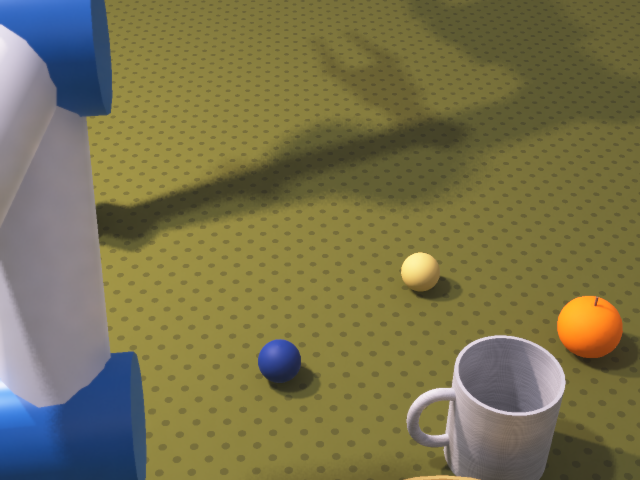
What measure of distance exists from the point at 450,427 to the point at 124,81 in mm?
765

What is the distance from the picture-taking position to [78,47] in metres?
0.489

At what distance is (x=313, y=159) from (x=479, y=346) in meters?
0.452

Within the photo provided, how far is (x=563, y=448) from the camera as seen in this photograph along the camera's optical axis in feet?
2.631

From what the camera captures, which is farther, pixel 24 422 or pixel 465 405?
pixel 465 405

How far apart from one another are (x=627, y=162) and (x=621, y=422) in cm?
43.4

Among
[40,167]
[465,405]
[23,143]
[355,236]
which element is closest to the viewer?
[23,143]

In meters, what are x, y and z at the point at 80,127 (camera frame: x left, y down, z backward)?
(0.136, -0.064, -0.527)

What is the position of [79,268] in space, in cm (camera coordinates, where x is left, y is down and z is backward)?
(13.7, 1.6, -53.1)

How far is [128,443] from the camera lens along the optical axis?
53.4 centimetres

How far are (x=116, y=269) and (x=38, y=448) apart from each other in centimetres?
46.9

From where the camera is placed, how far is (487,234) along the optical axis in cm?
103.8

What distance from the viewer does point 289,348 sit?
842 mm

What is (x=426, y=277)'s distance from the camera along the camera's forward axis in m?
0.936

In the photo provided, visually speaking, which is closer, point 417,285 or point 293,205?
point 417,285

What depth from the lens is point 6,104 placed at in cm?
45.8

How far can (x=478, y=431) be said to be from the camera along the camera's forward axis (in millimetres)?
728
